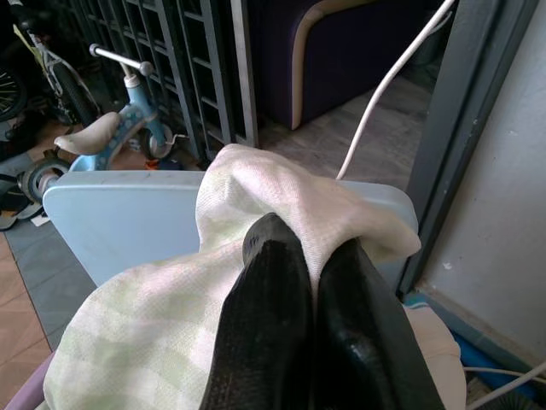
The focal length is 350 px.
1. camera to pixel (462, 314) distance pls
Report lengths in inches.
Approximately 32.1 inches.
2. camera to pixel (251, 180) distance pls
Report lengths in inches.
Approximately 3.8 inches.
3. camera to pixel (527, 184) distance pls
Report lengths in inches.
Approximately 22.6 inches.
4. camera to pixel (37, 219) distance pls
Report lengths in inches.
Approximately 48.1 inches.
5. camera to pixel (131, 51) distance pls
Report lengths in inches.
Approximately 54.1 inches.
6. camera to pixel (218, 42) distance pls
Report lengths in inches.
Approximately 39.4 inches.
